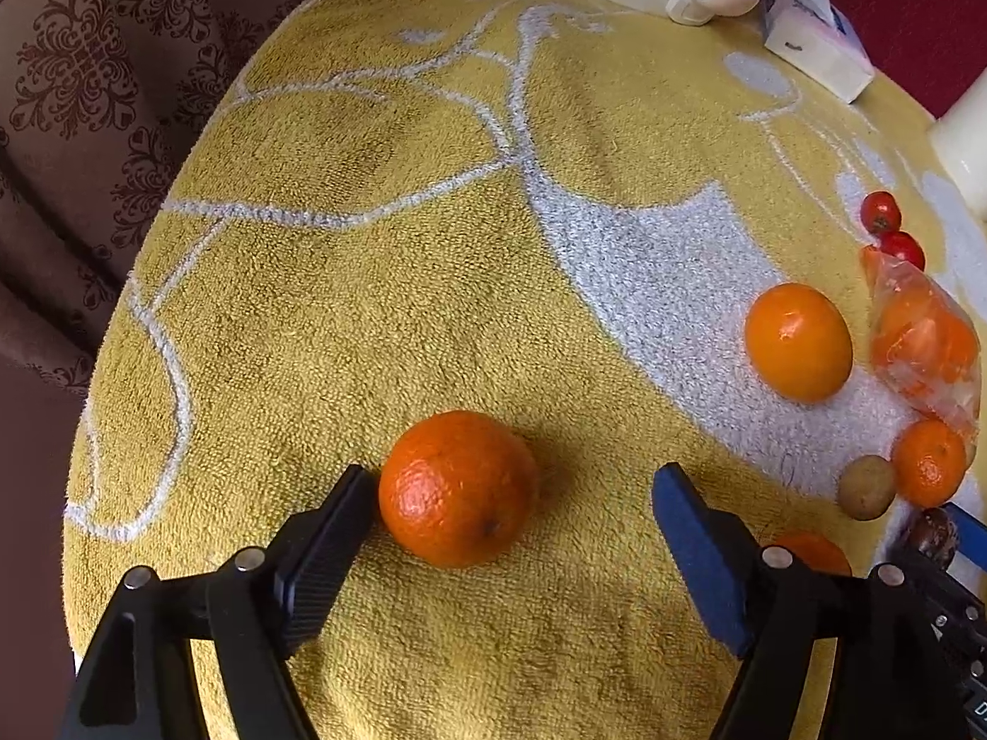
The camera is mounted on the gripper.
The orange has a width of 0.037 m.
